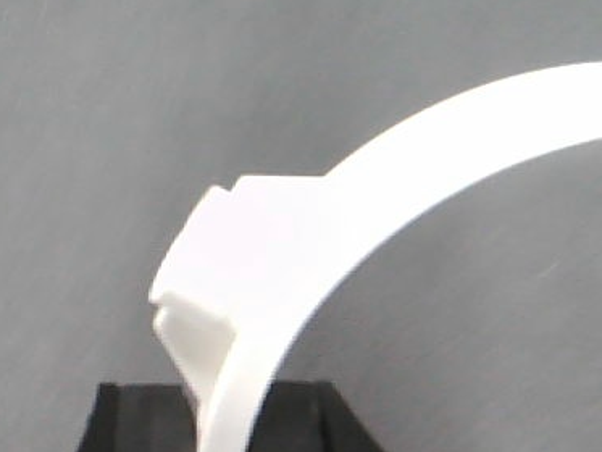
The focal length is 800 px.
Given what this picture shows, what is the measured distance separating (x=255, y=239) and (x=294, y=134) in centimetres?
29.2

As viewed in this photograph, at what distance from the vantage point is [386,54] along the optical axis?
40.5 centimetres

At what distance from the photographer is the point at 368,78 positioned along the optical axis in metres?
0.40

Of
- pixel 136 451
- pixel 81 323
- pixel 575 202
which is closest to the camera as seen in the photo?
pixel 136 451

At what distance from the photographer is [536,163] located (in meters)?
0.39

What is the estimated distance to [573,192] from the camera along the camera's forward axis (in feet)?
1.27

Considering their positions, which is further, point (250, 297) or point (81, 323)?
point (81, 323)

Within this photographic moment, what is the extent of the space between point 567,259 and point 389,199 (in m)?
0.30

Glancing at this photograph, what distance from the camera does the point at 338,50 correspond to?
404mm

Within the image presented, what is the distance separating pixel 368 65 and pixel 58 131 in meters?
0.16

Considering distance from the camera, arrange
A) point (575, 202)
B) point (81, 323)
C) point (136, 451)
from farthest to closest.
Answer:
point (575, 202)
point (81, 323)
point (136, 451)

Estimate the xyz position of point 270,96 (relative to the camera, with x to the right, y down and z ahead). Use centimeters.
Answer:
(-1.5, -6.4, 39.6)

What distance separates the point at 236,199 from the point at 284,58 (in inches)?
11.96

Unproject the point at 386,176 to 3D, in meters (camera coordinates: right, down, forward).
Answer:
(0.011, -0.006, 0.104)

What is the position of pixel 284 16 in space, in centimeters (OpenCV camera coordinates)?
(-0.8, -10.6, 40.8)

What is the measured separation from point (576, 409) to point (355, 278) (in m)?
0.11

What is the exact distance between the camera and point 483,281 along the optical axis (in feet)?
1.23

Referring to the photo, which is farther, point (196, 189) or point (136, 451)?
point (196, 189)

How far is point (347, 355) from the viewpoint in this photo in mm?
362

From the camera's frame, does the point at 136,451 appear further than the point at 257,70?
No

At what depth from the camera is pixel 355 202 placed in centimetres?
10.2

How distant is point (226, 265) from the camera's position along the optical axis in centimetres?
10.3

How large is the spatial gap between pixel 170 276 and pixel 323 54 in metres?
0.31
